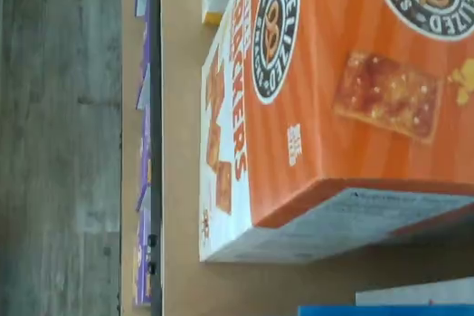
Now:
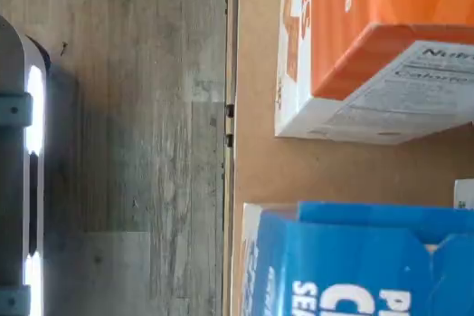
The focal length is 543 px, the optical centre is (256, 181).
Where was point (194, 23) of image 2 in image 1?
[88, 157]
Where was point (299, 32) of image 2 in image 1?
[232, 174]
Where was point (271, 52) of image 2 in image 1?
[194, 188]
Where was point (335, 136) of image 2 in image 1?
[256, 259]
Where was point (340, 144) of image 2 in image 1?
[258, 266]
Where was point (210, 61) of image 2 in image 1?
[103, 192]
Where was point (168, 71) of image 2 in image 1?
[60, 203]
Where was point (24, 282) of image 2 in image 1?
out of view
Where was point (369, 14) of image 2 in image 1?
[316, 171]
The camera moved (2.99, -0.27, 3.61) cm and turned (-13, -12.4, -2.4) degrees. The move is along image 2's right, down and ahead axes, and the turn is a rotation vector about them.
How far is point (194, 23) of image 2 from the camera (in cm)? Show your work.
Same point in image 1: (88, 157)
Lens distortion: small
With the camera's turn undone = (88, 157) rotated by (13, 12.4, 2.4) degrees = (211, 29)
Disparity in x = 211 − 194 = 17 px
Pixels from centre = 211 − 256 = -45 px
Depth = (focal length × move right − pixels from centre × move ahead) / disparity = (543 × 2.99 − (-45) × 3.61) / 17 = (1623.57 − (-162.45)) / 17 = 1786.02 / 17 = 105.1 cm
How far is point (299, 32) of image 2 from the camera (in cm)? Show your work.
Same point in image 1: (232, 174)
Lens distortion: small
With the camera's turn undone = (232, 174) rotated by (13, 12.4, 2.4) degrees = (355, 48)
Disparity in x = 355 − 299 = 56 px
Pixels from centre = 355 − 256 = 99 px
Depth = (focal length × move right − pixels from centre × move ahead) / disparity = (543 × 2.99 − 99 × 3.61) / 56 = (1623.57 − 357.39) / 56 = 1266.18 / 56 = 22.6 cm
